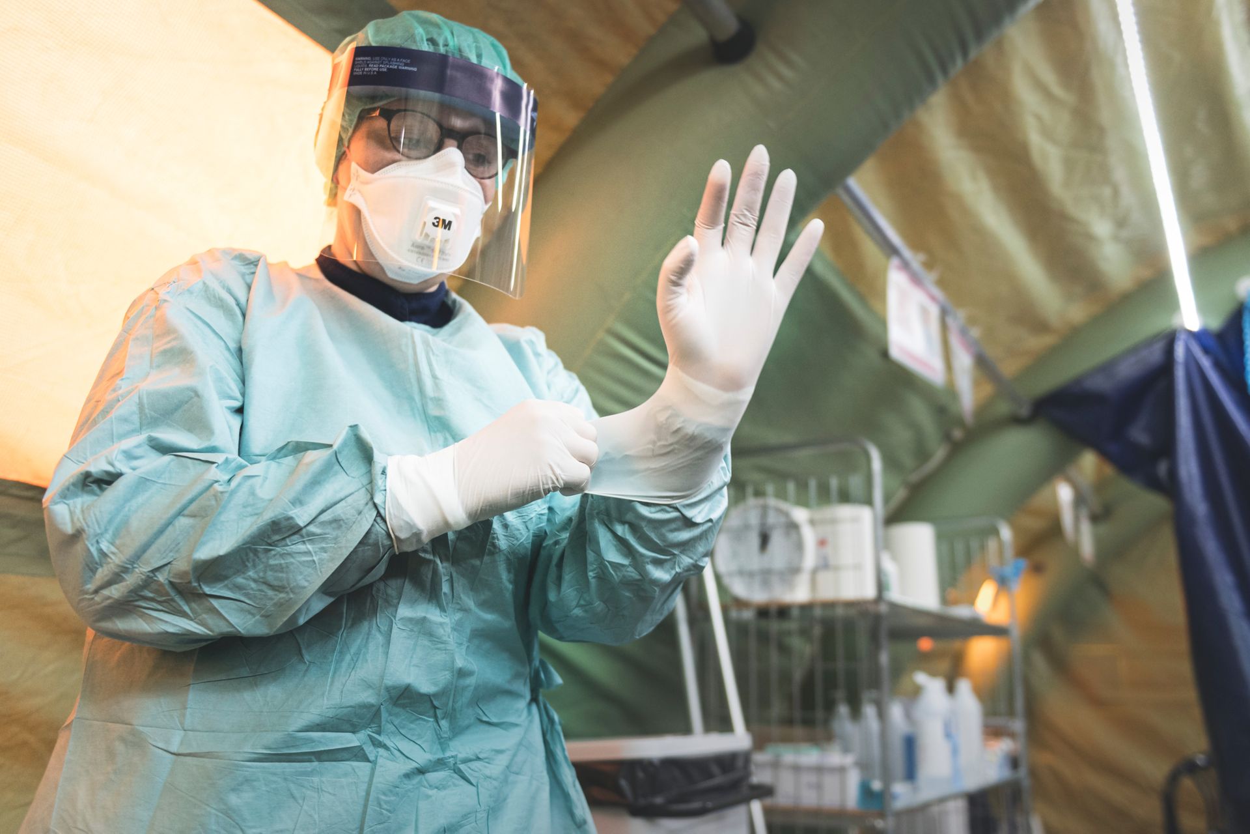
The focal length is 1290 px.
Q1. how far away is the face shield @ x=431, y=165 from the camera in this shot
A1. 115.2 centimeters

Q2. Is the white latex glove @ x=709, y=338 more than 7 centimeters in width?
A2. yes

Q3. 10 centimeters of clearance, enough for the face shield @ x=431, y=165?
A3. no

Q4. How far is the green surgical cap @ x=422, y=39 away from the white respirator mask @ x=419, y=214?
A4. 20.2 centimeters

